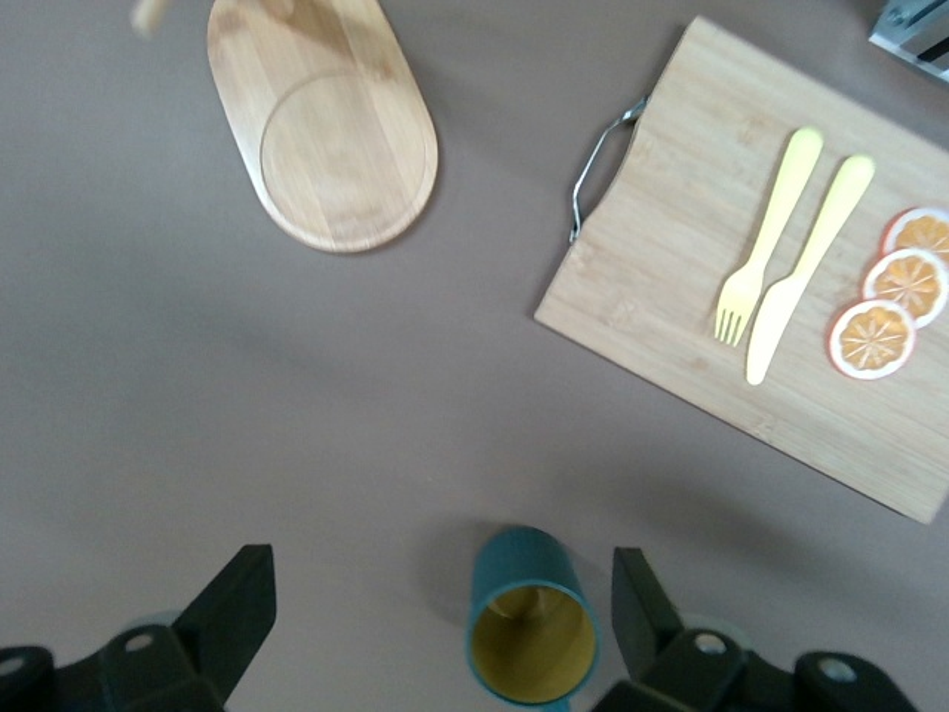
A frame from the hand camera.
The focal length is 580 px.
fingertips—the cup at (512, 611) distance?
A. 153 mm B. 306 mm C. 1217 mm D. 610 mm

B. 306 mm

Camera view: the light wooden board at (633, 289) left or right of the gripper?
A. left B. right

B. right

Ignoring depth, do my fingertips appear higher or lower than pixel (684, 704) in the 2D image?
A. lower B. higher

B. higher

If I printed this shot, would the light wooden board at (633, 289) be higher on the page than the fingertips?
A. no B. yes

B. yes

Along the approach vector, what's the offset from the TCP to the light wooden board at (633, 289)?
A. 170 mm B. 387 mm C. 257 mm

C. 257 mm

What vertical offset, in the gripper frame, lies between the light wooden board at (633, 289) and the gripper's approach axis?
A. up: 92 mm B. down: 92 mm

A. up: 92 mm

